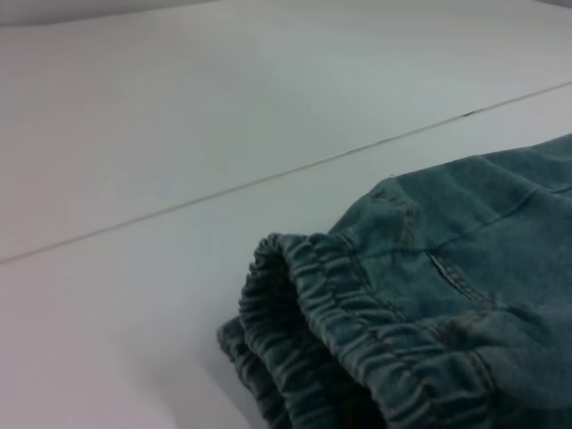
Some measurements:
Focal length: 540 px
the surface at (520, 36) distance from lens = 74 cm.
camera range to the surface at (567, 288) = 30 cm.
depth at the surface at (93, 190) = 40 cm.
estimated depth of the surface at (224, 79) = 60 cm.
camera-to-surface at (60, 403) distance = 25 cm.
depth reading for the surface at (429, 219) = 34 cm.
